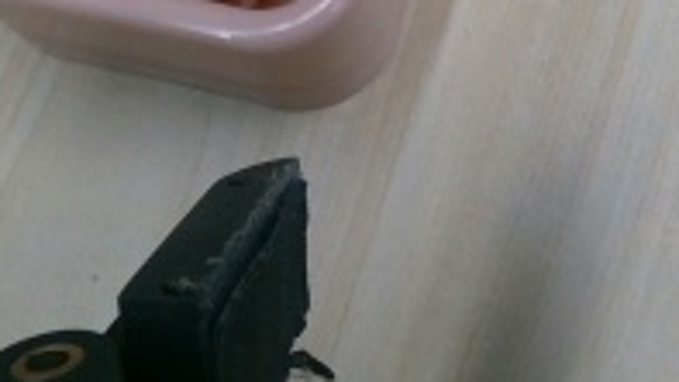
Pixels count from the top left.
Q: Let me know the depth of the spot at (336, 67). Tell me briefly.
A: I'd say 6 inches.
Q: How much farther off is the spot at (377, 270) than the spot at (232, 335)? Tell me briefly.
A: Looks like 3 inches.
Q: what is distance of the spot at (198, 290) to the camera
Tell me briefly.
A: I'd estimate 3 inches.
